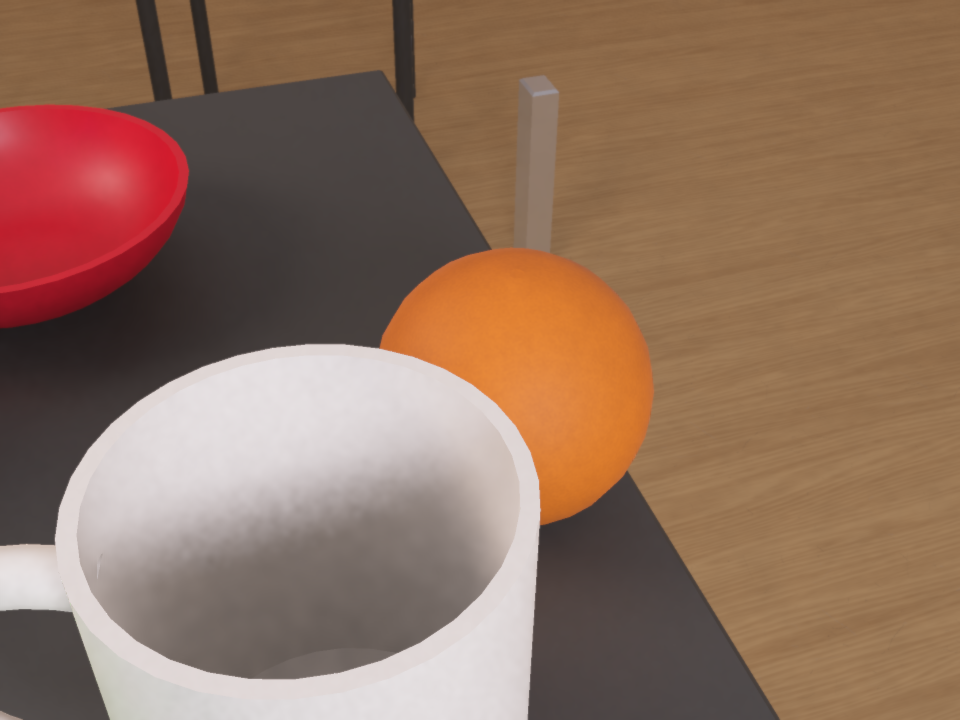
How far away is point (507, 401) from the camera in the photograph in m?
0.242

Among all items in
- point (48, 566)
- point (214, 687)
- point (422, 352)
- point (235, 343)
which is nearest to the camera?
point (214, 687)

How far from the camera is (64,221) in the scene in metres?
0.382

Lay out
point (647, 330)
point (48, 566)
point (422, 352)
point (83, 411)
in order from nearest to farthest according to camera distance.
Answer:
point (48, 566)
point (422, 352)
point (83, 411)
point (647, 330)

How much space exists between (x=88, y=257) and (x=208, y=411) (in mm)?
190

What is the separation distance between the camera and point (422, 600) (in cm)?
23.6

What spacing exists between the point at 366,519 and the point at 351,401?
0.031 m

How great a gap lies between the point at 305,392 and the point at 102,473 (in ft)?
0.128

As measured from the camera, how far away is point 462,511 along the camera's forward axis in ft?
0.687

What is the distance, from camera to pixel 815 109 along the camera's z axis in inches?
87.10

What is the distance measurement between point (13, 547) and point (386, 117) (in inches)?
11.76

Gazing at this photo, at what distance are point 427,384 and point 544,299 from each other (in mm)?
60

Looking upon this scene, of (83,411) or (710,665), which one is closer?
(710,665)

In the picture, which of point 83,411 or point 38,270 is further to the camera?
point 38,270

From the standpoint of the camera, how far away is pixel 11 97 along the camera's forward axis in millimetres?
2222

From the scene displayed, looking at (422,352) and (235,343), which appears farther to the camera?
(235,343)

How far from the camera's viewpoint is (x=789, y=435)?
1.511m

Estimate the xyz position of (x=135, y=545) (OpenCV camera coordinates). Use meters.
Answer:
(-0.059, 0.032, 0.195)

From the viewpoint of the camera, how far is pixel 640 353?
10.24 inches

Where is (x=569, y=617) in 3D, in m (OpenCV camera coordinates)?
(0.021, 0.059, 0.264)

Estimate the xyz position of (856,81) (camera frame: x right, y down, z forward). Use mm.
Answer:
(757, -560, 2306)

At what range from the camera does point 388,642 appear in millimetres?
250
